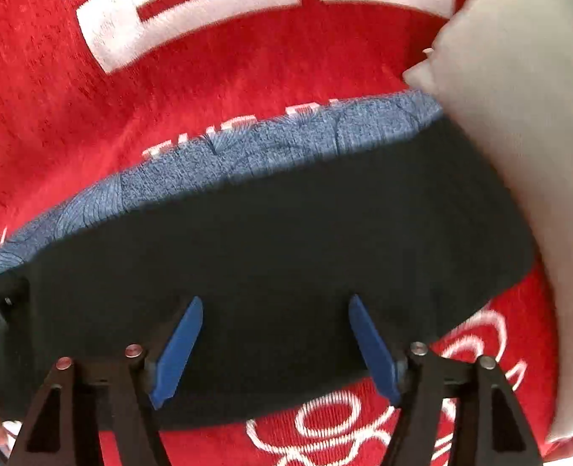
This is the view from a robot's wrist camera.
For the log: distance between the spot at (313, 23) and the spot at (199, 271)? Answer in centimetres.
17.3 centimetres
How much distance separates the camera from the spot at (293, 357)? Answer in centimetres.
10.6 centimetres
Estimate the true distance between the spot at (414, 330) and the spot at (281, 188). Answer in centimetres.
10.4 centimetres
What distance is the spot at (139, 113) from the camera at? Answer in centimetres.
15.4 centimetres
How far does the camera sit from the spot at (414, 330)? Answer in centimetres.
10.9 centimetres
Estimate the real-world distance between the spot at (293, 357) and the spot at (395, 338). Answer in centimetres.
4.8 centimetres
